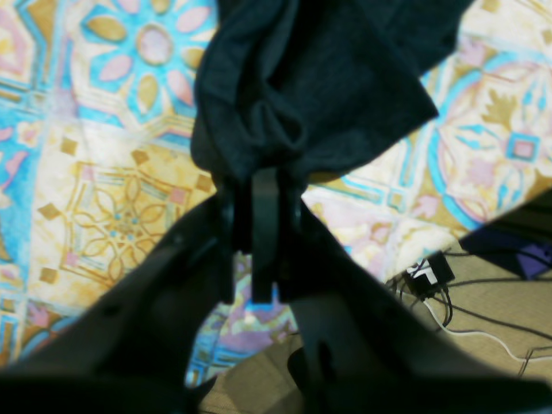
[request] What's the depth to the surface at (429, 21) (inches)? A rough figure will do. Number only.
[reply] 6
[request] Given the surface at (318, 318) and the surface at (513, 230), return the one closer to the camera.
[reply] surface at (318, 318)
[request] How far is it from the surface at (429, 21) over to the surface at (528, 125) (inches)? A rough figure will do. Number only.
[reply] 3
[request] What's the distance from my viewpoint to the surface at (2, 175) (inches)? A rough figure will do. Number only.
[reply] 6
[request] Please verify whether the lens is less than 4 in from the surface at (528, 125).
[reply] No.
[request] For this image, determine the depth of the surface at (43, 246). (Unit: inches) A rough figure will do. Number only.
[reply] 6
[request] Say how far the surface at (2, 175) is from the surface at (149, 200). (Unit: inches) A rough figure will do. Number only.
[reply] 3
